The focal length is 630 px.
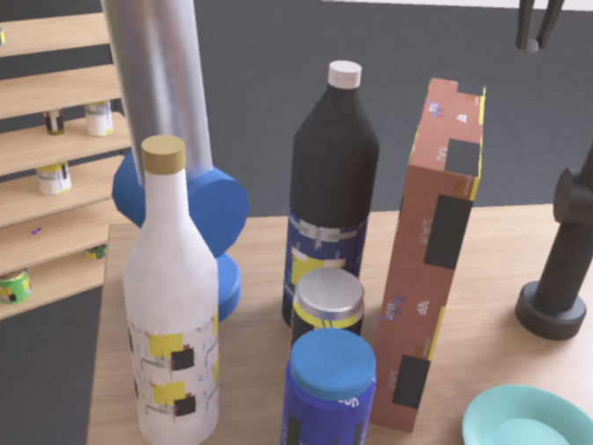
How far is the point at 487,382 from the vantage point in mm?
684

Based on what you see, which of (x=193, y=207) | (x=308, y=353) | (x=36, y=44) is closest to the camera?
(x=308, y=353)

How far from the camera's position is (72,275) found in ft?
6.41

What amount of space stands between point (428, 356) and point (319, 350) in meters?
0.11

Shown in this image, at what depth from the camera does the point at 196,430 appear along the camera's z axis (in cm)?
58.8

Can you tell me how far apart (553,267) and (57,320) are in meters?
1.48

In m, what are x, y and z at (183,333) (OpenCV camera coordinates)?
(-0.091, 0.090, 0.513)

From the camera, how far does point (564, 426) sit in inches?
24.78

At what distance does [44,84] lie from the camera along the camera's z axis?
1675mm

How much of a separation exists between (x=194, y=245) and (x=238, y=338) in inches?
9.91

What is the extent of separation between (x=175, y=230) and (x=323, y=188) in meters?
0.18

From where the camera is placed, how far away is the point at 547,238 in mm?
929

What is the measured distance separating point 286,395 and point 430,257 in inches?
6.45

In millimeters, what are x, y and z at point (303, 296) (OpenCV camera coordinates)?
(6, 67, 573)

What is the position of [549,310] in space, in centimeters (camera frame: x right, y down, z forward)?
(30.5, 10.6, 73.8)

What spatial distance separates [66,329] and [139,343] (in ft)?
4.48

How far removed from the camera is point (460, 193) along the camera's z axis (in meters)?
0.47

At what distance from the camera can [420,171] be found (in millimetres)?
466

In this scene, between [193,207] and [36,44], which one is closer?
[193,207]

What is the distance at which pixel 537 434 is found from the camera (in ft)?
2.05

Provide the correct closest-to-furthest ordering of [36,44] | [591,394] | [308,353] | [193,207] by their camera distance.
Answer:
[308,353], [193,207], [591,394], [36,44]

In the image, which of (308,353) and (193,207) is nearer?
(308,353)

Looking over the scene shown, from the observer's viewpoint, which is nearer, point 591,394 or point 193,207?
point 193,207
